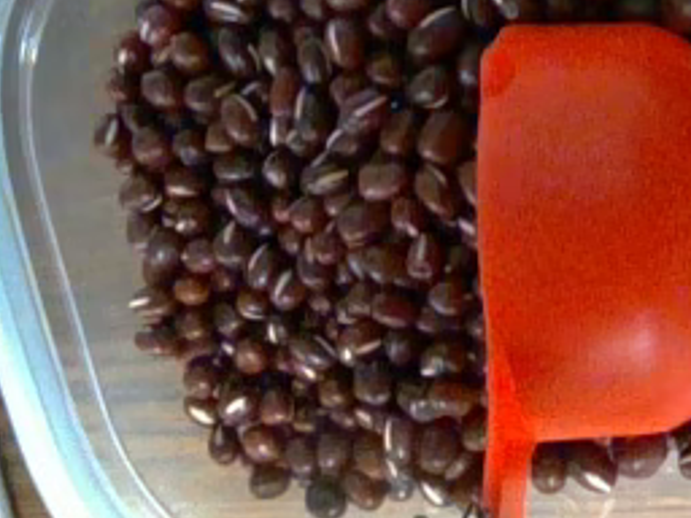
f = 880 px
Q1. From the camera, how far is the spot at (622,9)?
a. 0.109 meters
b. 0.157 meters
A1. a

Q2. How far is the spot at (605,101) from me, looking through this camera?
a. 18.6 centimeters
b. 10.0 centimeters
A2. b

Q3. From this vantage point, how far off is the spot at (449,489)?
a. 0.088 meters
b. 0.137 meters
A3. b

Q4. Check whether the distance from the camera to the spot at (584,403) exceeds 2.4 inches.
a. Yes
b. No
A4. a

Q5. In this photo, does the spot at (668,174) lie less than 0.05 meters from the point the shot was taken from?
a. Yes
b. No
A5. b

